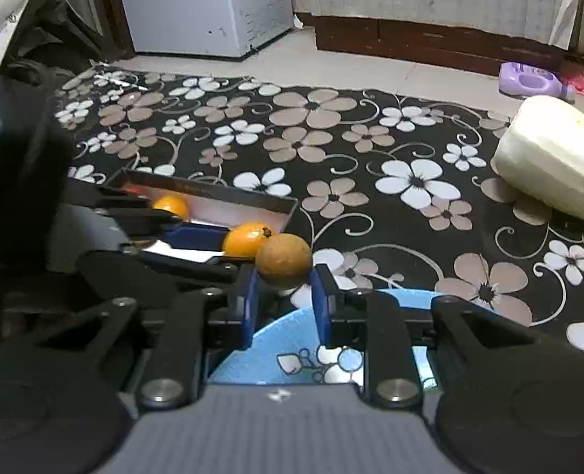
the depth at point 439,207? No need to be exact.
32 centimetres or so.

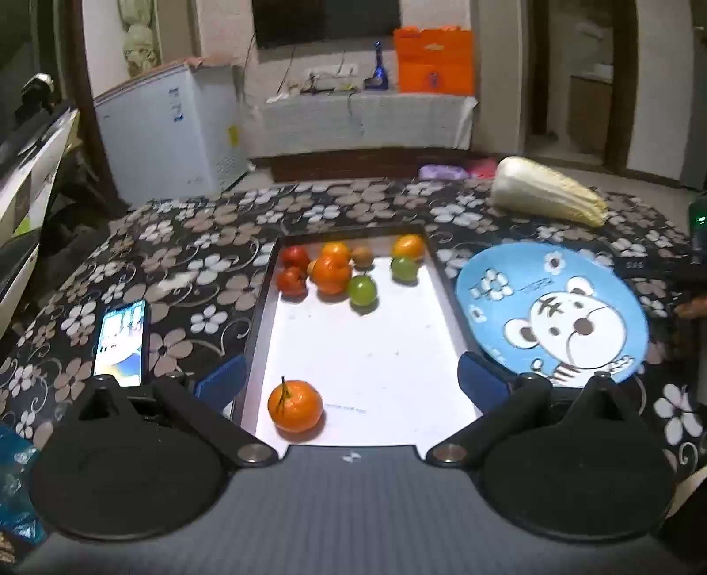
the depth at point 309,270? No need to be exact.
36 centimetres or so.

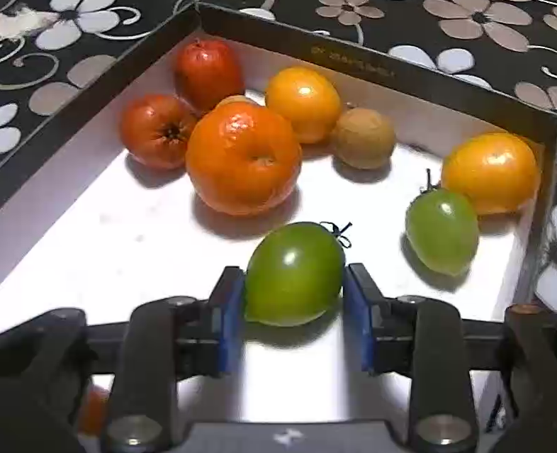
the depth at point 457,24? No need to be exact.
29 centimetres or so.

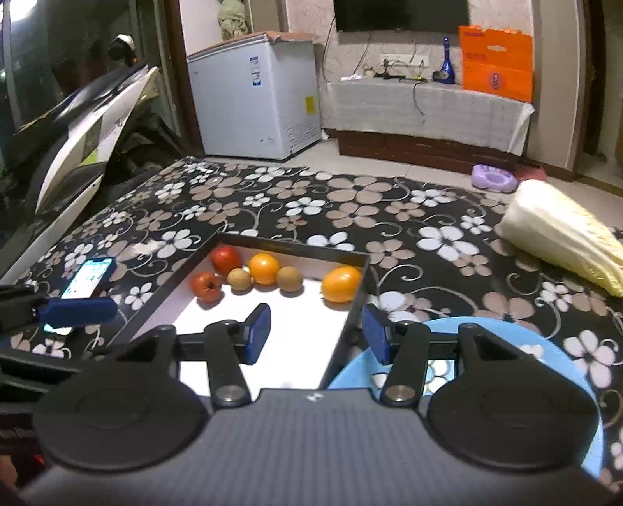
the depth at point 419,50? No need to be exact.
156 centimetres or so.

